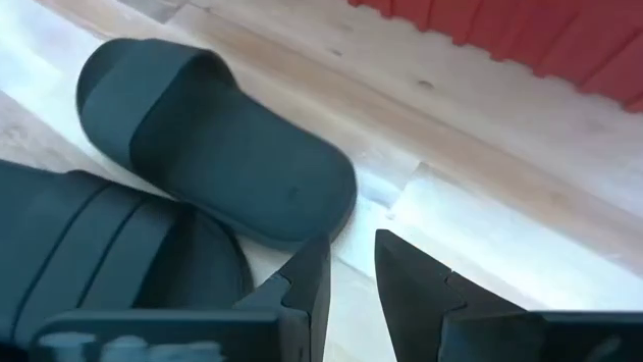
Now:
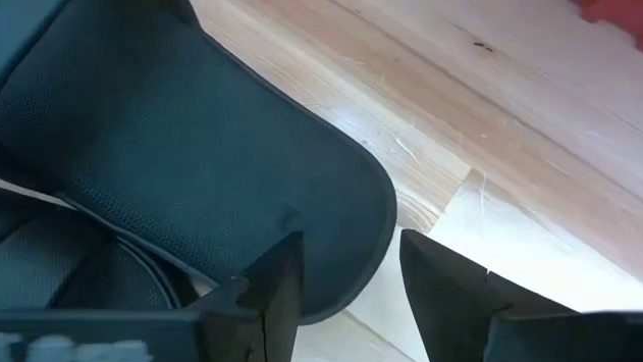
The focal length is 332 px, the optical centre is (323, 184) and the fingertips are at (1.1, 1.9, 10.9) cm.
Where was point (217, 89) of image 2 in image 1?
[251, 124]
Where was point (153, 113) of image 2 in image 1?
[212, 140]
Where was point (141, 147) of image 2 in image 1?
[205, 160]
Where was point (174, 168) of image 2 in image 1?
[225, 172]
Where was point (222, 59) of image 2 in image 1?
[253, 106]
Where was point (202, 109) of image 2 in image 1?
[242, 137]
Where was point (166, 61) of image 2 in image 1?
[220, 110]
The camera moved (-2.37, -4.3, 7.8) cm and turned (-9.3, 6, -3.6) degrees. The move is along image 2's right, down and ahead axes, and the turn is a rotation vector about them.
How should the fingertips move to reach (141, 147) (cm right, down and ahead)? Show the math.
Match in image 1: (205, 160)
Lens distortion: small
Corrected for the turn = (205, 160) rotated by (9.3, -6, 3.6) degrees = (164, 93)
Shift in y = 93 - 147 = -54 px
Pixels from centre = 93 - 184 = -91 px
Depth = (focal length * move down - pixels from centre * move ahead) / shift = (332 * (-4.3) - (-91) * 7.8) / (-54) = (-1427.6 - (-709.8)) / (-54) = -717.8 / (-54) = 13.3 cm
Right of the camera = (x - centre x) * depth / focal length = (141 - 323) * 13.3 / 332 = -7.3 cm
Down from the camera = (y - centre y) * depth / focal length = (147 - 184) * 13.3 / 332 = -1.5 cm
Offset = (right, down, depth) - fingertips = (-7.3, -1.5, 13.3) - (1.1, 1.9, 10.9) = (-8.4, -3.4, 2.4) cm
Is that point where the fingertips would close? no
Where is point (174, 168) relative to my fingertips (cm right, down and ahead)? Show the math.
Match in image 1: (225, 172)
Lens distortion: small
Corrected for the turn = (225, 172) rotated by (9.3, -6, 3.6) degrees = (186, 108)
Shift in y = 108 - 168 = -60 px
Pixels from centre = 108 - 184 = -76 px
Depth = (focal length * move down - pixels from centre * move ahead) / shift = (332 * (-4.3) - (-76) * 7.8) / (-60) = (-1427.6 - (-592.8)) / (-60) = -834.8 / (-60) = 13.9 cm
Right of the camera = (x - centre x) * depth / focal length = (174 - 323) * 13.9 / 332 = -6.2 cm
Down from the camera = (y - centre y) * depth / focal length = (168 - 184) * 13.9 / 332 = -0.7 cm
Offset = (right, down, depth) - fingertips = (-6.2, -0.7, 13.9) - (1.1, 1.9, 10.9) = (-7.3, -2.6, 3.0) cm
Is that point where the fingertips would close? no
